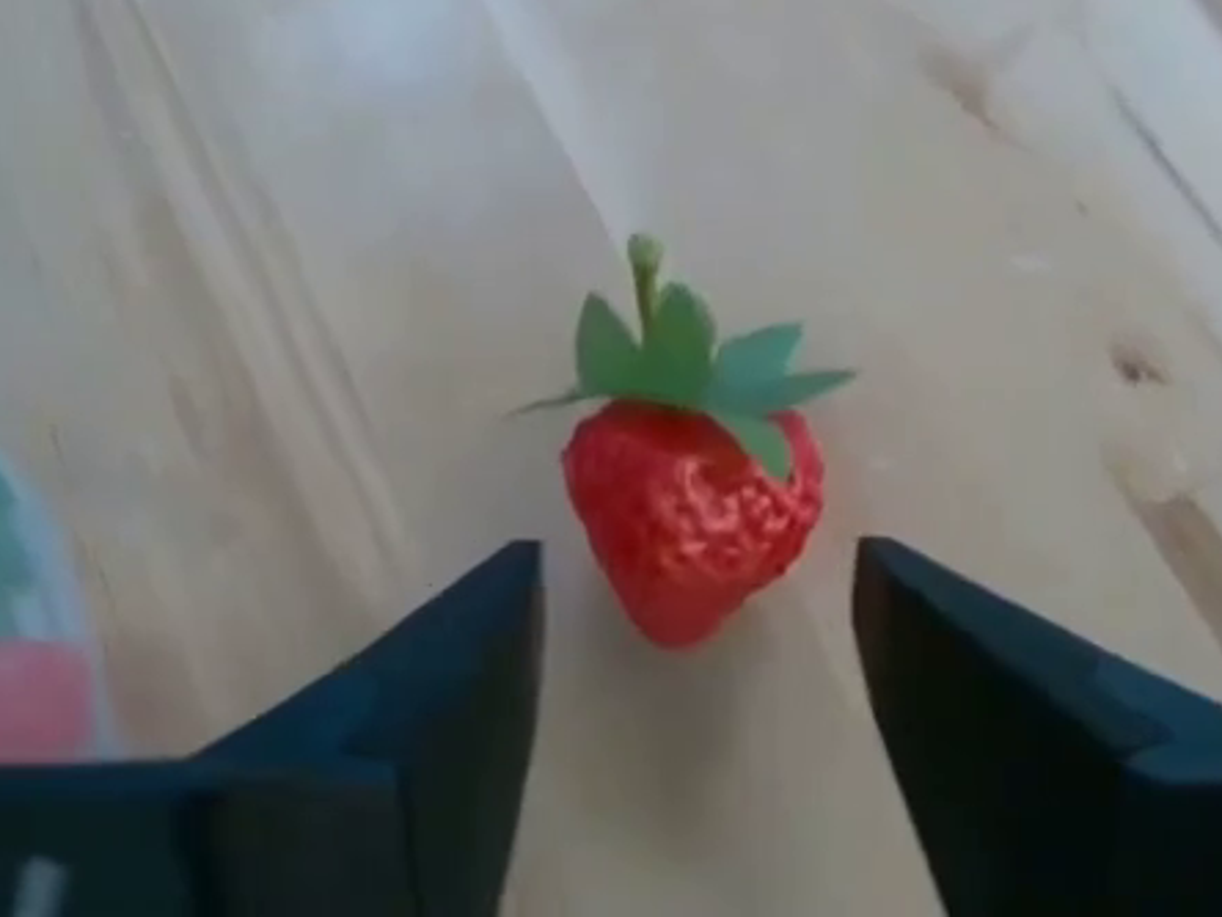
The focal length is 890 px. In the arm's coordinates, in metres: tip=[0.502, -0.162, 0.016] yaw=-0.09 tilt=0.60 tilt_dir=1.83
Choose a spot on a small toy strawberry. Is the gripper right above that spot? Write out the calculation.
Small toy strawberry: pixel (692, 458)
Going straight down, the gripper lands at: (706, 573)
Offset right in the picture ≈ 0.001 m
Offset up in the picture ≈ 0.013 m
Picture right, in the arm's axes = (cos(yaw), sin(yaw)) = (cos(-0.09), sin(-0.09)) = (0.996, -0.090)
Picture up, in the arm's axes = (-sin(yaw), cos(yaw)) = (0.090, 0.996)
Move = offset right × picture right + offset up × picture up = 0.001 × (0.996, -0.090) + 0.013 × (0.090, 0.996) = (0.002, 0.013) m
Target = tip + move = (0.502, -0.162) + (0.002, 0.013) = (0.504, -0.149) m
Length of the move = √(0.002² + 0.013²) = 0.013 m
Lined up (within 0.02 m)? 0.013 < 0.02, so yes
